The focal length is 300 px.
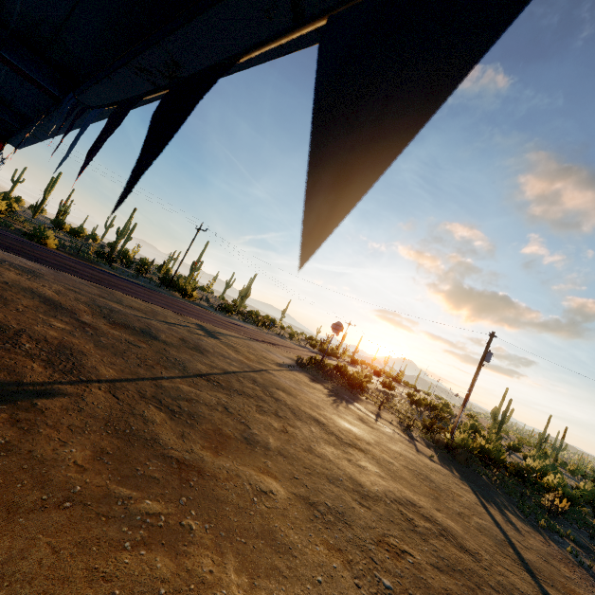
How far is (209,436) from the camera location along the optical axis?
271 inches

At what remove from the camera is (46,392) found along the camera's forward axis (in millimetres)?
5564

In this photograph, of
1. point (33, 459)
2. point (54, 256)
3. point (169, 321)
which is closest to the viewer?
point (33, 459)

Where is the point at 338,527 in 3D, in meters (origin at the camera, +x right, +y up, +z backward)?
(0.79, -4.38, -5.78)

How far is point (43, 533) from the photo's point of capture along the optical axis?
126 inches

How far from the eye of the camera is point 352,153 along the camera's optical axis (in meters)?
0.27

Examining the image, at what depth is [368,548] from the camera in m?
5.57

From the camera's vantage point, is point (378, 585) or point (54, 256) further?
point (54, 256)

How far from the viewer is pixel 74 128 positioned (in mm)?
3465

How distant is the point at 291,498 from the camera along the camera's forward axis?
600 centimetres

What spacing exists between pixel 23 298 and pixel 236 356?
352 inches

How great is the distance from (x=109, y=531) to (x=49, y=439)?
73.2 inches

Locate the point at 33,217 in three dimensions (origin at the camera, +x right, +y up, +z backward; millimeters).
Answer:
(-36831, 11161, -42448)

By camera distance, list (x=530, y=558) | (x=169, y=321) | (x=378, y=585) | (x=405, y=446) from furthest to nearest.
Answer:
(x=169, y=321) → (x=405, y=446) → (x=530, y=558) → (x=378, y=585)

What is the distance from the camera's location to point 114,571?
124 inches

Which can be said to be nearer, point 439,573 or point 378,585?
point 378,585

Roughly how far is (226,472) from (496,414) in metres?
53.4

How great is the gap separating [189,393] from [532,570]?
10345mm

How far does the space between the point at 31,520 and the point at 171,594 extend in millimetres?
1702

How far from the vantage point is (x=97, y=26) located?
2055 mm

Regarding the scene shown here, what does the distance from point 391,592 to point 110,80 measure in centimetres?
723

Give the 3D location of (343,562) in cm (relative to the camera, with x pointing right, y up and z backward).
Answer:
(75, -430, -493)

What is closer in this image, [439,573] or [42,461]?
[42,461]
